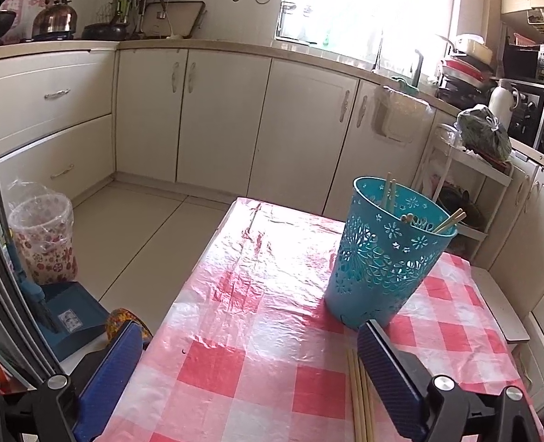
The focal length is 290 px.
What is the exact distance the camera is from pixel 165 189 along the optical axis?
1389mm

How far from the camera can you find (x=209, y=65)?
1073 mm

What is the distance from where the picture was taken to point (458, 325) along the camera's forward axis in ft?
1.176

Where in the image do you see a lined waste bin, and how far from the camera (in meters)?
(41, 235), 0.607 meters

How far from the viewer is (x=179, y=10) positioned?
130.7cm

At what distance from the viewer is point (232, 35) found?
4.705 feet

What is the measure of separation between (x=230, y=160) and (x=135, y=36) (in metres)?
1.025

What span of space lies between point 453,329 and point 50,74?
1.332 metres

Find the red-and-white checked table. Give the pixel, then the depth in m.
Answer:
(251, 388), 0.229 m

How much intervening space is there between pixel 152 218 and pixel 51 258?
55.8cm

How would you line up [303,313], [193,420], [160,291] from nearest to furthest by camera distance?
[193,420] → [303,313] → [160,291]

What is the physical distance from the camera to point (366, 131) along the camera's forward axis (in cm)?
113.4

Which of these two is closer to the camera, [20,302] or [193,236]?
[20,302]

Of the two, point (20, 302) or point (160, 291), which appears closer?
point (20, 302)

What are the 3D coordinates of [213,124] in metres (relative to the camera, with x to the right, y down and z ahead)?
(-0.253, -0.431, 1.205)

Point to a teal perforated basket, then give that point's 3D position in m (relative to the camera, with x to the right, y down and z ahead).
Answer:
[385, 263], at (0.115, 0.041, 0.269)

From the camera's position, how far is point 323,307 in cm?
34.7

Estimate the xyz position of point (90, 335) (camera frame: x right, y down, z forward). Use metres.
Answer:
(-0.488, 0.302, 0.612)

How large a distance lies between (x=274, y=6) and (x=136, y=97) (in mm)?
961

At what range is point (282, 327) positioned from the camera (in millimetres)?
306
